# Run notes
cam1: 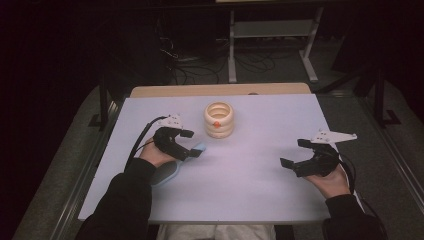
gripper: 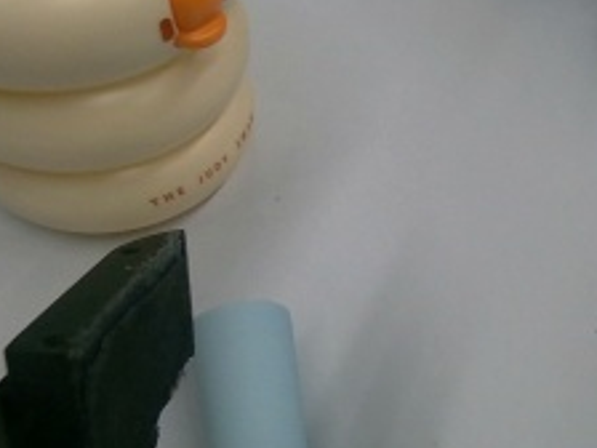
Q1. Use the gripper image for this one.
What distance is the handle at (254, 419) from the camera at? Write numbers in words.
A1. Fifteen centimetres.

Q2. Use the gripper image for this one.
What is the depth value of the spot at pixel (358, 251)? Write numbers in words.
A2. Twenty-one centimetres.

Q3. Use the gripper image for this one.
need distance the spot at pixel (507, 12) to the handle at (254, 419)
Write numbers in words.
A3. Twenty-five centimetres.

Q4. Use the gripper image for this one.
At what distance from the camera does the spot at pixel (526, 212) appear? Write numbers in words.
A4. Twenty-two centimetres.

